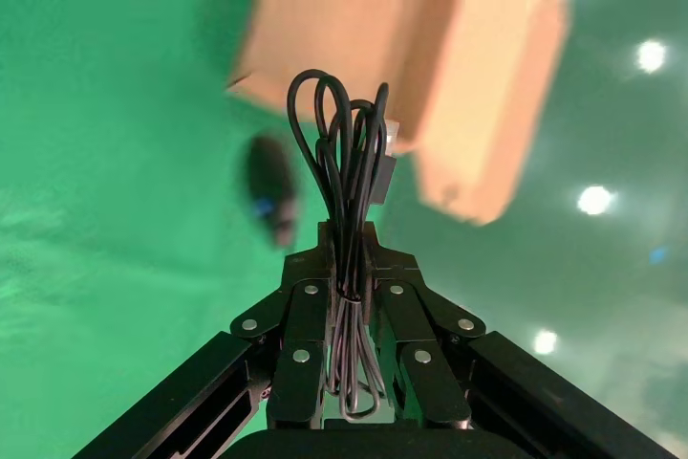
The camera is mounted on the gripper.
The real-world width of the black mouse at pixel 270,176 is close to 4.5 centimetres.
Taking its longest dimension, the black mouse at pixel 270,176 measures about 10.3 centimetres.
